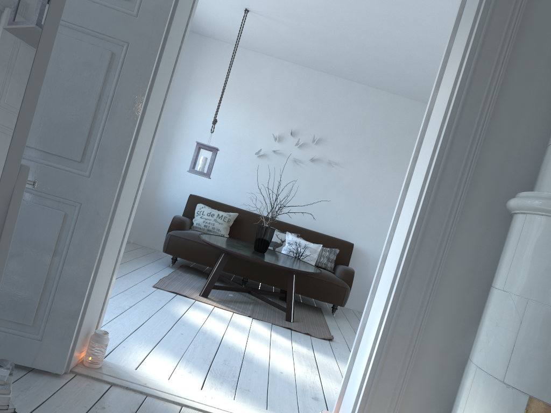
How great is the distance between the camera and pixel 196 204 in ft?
19.3

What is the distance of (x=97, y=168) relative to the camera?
2057 mm

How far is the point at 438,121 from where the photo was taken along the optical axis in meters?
2.19

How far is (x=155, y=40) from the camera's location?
206 centimetres

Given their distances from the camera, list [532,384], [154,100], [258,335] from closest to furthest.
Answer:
[532,384]
[154,100]
[258,335]

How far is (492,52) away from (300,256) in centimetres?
372

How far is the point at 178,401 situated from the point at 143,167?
3.69ft

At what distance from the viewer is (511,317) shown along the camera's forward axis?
177 cm

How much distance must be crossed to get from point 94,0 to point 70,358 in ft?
5.18

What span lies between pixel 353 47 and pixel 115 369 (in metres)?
3.96

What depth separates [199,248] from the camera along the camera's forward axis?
17.0ft

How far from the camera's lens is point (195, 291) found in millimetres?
4485

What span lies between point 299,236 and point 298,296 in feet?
2.46

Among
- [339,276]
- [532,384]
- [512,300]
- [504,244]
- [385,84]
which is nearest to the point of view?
[532,384]

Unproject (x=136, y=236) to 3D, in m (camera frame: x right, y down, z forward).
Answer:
(-1.79, 0.27, 6.16)

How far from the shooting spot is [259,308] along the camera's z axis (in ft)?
15.1

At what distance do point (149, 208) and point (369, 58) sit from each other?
10.6ft

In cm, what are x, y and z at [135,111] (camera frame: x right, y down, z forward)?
(-60, -45, 206)

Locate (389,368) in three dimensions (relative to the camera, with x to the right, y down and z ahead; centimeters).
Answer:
(51, 68, 212)

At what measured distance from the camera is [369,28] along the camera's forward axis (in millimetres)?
4393

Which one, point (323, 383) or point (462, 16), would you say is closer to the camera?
point (462, 16)

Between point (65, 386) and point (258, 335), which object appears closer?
point (65, 386)

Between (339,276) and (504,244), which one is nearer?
(504,244)
